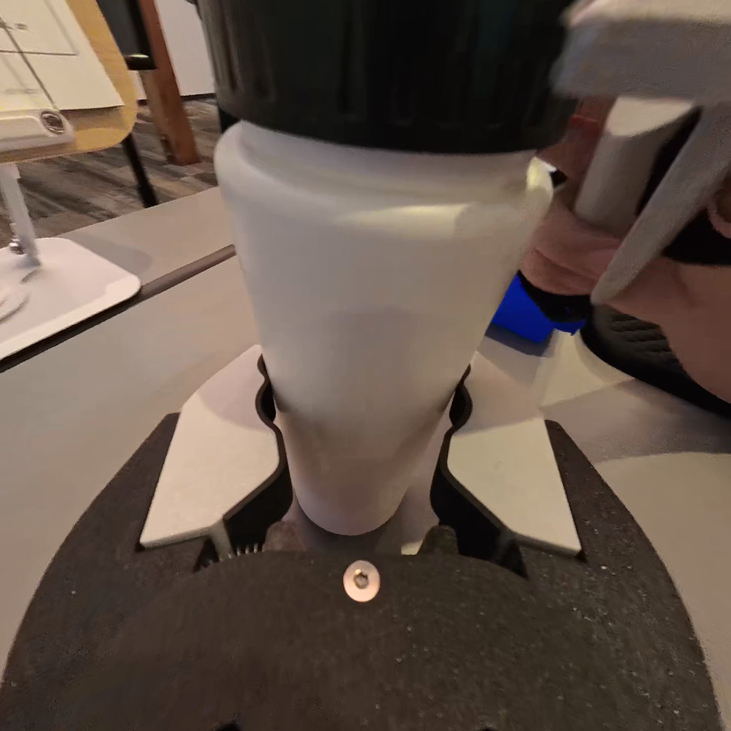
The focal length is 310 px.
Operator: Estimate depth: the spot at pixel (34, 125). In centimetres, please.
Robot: I'd estimate 19cm.
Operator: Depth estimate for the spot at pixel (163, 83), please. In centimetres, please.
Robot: Depth: 212cm.
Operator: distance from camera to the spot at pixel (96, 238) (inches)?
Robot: 14in or so.
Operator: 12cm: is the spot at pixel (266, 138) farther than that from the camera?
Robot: No.
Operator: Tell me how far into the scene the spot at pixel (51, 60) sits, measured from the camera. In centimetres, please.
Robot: It's 20cm away.
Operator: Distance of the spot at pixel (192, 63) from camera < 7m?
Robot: Yes.
